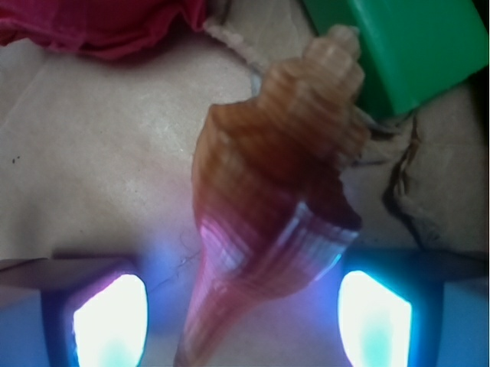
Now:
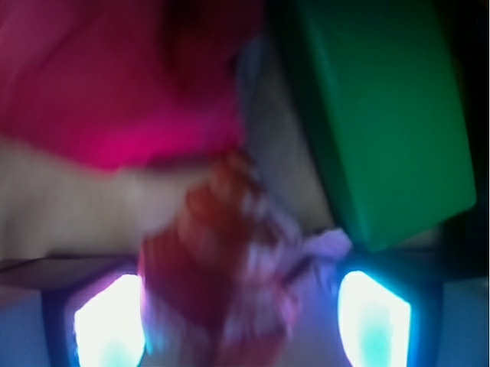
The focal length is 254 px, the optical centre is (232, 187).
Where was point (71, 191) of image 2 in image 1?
[73, 94]
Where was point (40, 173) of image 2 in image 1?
[41, 84]
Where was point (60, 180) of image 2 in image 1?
[61, 86]
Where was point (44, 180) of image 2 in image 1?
[46, 89]
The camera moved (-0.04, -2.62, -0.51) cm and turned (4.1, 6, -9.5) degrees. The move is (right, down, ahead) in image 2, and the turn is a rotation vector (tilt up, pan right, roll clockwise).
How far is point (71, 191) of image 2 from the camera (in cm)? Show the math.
In image 1: (73, 94)
Lens distortion: too large to triangulate
Depth ≈ 6.2 cm
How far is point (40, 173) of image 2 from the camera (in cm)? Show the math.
In image 1: (41, 84)
Lens distortion: too large to triangulate
Depth ≈ 6.1 cm
